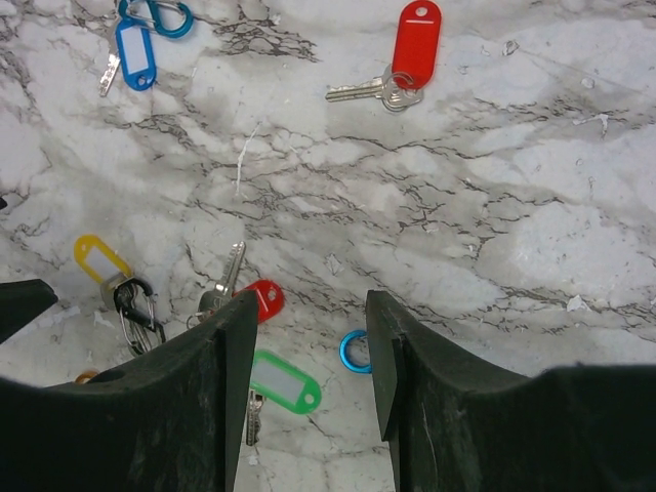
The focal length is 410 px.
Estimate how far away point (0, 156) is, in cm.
28.1
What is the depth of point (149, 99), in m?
0.25
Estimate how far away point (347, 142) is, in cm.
22.4
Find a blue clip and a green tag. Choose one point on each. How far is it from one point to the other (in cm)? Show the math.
Blue clip: at (354, 352), depth ≈ 21.9 cm
Green tag: at (285, 382), depth ≈ 22.6 cm
Difference across the image ≈ 4.3 cm
Depth difference = 22.6 − 21.9 = 0.7 cm
Total distance = √(difference across the image² + depth difference²) = √(4.3² + 0.7²) = 4.4 cm
